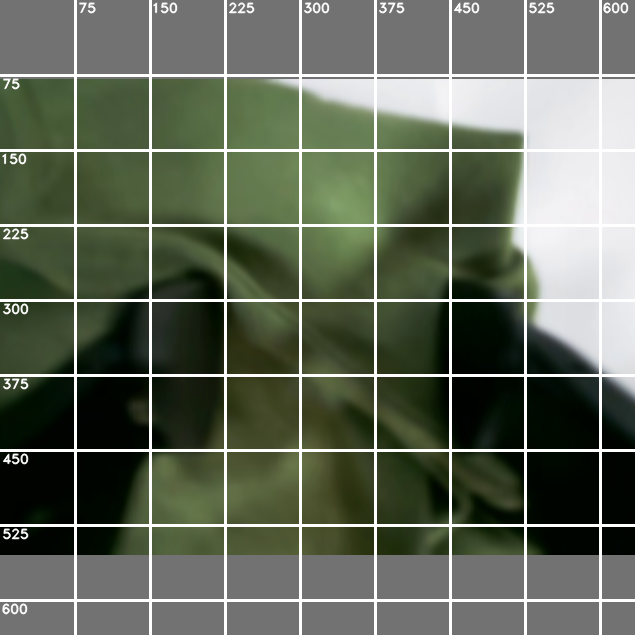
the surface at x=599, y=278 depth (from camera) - 165 mm.
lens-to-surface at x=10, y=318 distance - 109 mm.
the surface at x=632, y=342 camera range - 167 mm.
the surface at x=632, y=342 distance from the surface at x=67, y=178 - 209 mm.
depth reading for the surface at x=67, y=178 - 108 mm.
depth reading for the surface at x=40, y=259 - 104 mm.
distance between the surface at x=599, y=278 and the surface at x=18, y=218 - 199 mm.
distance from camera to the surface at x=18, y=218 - 106 mm.
